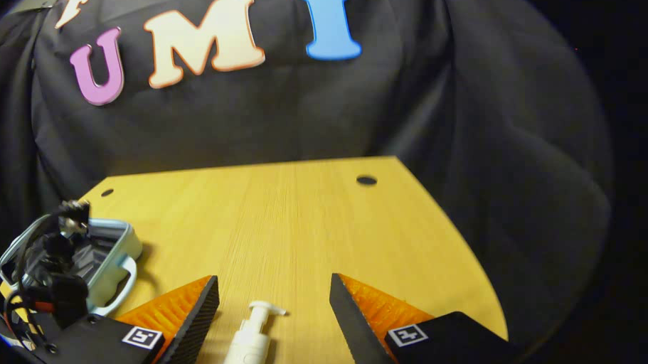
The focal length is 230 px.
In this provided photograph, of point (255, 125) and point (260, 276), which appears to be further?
point (255, 125)

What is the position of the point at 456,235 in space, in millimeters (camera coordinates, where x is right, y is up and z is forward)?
(300, -129, 433)

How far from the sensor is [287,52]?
0.57 m

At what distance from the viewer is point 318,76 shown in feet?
2.04

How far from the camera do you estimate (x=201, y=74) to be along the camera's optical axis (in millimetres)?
551

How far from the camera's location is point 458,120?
0.74 metres

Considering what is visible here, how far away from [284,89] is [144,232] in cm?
59.9

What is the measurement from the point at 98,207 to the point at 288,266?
68.9cm

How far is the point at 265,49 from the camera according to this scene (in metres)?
0.55

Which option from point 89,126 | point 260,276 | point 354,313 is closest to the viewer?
point 354,313

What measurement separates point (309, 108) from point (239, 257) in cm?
52.2

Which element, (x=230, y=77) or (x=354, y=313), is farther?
(x=230, y=77)

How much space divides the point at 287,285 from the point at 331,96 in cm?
59.4

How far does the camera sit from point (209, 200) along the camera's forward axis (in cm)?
55.1

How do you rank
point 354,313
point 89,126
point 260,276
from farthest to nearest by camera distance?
point 89,126 > point 260,276 > point 354,313

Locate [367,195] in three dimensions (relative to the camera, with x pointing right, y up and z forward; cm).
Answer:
(11.5, -4.1, 59.3)

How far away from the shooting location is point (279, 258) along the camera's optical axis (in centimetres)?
40.0

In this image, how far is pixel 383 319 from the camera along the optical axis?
0.301 ft

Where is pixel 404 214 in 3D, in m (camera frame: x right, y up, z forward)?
(0.195, -0.085, 0.519)

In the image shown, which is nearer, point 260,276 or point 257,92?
point 260,276

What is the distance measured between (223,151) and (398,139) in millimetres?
607

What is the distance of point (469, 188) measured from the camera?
0.78 meters

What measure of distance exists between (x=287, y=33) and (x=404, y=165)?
2.128 feet
